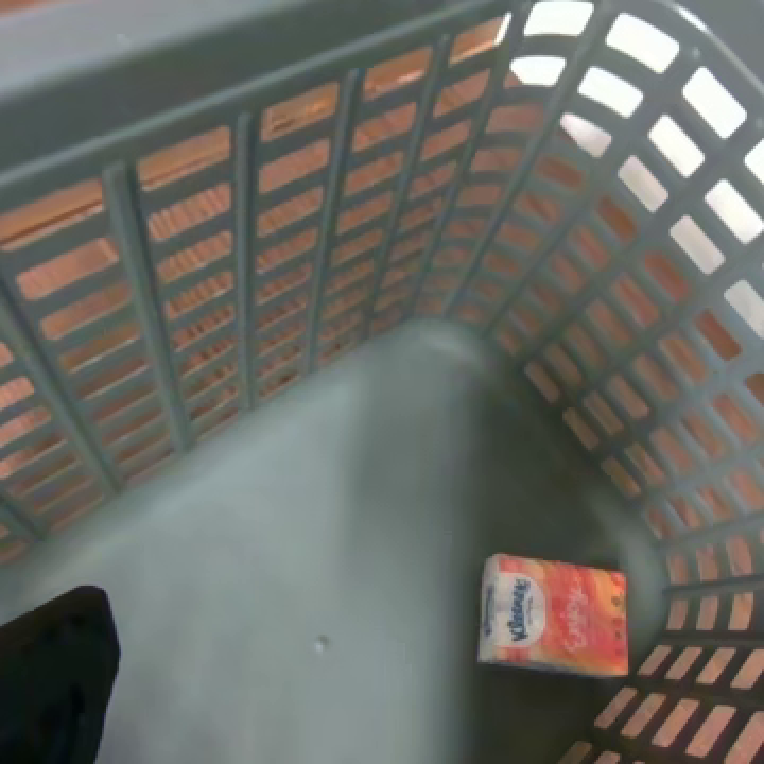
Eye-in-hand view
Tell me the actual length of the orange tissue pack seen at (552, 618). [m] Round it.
Somewhere around 0.08 meters.
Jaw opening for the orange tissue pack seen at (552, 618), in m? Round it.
0.05 meters or so.
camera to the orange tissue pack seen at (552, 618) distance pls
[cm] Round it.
About 34 centimeters.
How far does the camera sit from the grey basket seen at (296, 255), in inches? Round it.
Close to 10 inches.
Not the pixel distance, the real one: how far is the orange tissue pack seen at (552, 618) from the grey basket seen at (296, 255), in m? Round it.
Looks like 0.21 meters.
